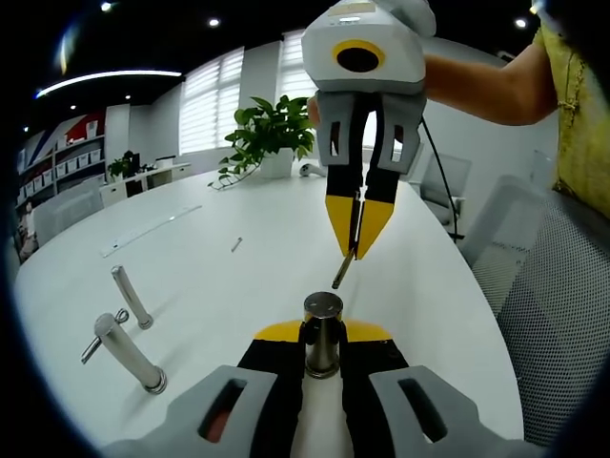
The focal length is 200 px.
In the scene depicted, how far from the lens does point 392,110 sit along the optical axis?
0.373 feet

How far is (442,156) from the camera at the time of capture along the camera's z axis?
1.519 metres

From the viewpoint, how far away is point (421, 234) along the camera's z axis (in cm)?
33.5

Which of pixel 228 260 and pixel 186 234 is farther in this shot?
pixel 186 234

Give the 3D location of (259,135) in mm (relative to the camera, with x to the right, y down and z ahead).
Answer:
(-224, -364, 666)

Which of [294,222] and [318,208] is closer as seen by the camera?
[294,222]

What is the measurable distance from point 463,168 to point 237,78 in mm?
3256

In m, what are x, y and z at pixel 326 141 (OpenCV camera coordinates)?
(0.005, -0.066, 0.136)

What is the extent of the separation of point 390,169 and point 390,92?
0.186ft

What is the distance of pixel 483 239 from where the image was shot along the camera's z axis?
0.245m

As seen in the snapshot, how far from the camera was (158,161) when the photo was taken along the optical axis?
2527 millimetres

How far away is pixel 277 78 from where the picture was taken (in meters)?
2.065

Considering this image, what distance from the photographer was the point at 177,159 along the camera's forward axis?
10.412 ft

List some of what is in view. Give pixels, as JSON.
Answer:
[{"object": "seated cotter pin", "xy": [117, 318]}]

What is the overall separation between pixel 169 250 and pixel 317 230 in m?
0.247

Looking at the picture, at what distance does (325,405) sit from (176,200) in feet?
2.104

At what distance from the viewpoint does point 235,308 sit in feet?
0.545
